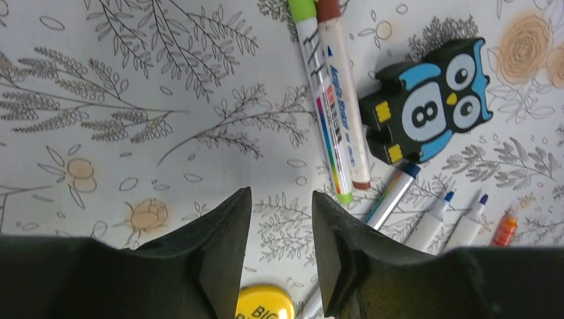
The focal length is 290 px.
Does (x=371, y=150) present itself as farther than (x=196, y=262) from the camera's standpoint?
Yes

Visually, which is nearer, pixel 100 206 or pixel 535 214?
pixel 100 206

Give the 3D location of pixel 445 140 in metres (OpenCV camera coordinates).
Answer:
(0.090, -0.012, 0.158)

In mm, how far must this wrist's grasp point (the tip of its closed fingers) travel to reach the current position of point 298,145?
30

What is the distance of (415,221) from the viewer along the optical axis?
197 millimetres

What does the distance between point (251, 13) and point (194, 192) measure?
91 mm

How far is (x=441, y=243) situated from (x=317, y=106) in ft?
0.499

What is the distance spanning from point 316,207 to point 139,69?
9.8 cm

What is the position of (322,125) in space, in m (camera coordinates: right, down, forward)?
(0.020, -0.019, 0.148)

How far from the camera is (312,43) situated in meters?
0.130

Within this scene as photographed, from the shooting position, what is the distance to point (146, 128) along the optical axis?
0.437 ft

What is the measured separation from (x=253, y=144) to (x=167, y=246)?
8.1 cm

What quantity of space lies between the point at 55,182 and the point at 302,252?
0.450 ft

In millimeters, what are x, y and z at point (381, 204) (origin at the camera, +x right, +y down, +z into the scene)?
(60, 26, 176)

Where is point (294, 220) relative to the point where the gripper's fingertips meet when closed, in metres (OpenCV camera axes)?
(0.009, 0.016, 0.022)

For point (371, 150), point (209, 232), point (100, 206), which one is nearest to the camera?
point (209, 232)

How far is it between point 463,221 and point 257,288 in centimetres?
15.2

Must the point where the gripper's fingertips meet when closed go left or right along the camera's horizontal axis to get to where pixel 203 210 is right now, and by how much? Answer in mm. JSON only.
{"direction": "left", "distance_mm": 41}

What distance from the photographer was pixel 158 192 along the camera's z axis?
0.476 feet

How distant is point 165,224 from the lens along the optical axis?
15.2 centimetres

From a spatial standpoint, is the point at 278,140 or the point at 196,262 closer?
the point at 196,262

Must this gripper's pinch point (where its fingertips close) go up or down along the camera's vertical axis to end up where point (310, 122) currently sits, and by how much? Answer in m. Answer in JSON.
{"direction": "up", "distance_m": 0.040}

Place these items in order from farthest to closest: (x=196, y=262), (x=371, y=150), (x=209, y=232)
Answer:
(x=371, y=150), (x=209, y=232), (x=196, y=262)

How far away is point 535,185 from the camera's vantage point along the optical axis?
217mm

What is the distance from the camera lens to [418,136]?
0.498 feet

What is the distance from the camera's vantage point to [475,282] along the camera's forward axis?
0.103ft

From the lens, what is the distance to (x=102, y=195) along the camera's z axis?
13.8 cm
